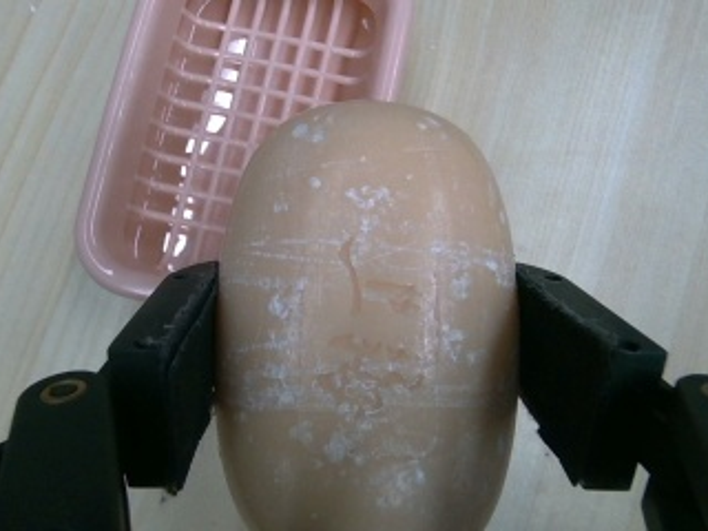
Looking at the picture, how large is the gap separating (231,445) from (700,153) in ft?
0.63

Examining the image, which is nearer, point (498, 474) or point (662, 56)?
point (498, 474)

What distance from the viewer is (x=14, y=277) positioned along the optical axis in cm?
16.6

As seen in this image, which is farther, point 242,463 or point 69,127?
point 69,127

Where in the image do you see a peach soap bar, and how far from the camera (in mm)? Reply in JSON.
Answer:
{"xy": [366, 321], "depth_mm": 74}

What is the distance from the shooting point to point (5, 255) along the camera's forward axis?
0.17 m

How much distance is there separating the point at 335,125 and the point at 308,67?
93 millimetres

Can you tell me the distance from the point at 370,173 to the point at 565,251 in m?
0.12

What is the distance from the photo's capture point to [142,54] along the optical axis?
0.14 m

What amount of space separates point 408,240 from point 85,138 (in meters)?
0.15

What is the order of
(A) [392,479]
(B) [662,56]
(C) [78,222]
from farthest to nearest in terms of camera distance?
1. (B) [662,56]
2. (C) [78,222]
3. (A) [392,479]

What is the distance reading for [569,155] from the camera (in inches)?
7.08

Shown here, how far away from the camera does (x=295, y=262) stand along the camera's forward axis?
0.250ft

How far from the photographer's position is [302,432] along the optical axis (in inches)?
2.83

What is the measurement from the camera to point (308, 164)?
0.266 ft

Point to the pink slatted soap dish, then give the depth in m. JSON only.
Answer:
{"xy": [125, 189], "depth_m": 0.147}

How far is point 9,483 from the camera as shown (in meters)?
0.05

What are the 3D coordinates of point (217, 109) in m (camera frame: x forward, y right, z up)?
(0.161, -0.047, 0.053)

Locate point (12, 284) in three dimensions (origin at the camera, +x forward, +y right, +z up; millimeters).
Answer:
(165, -125, -7)
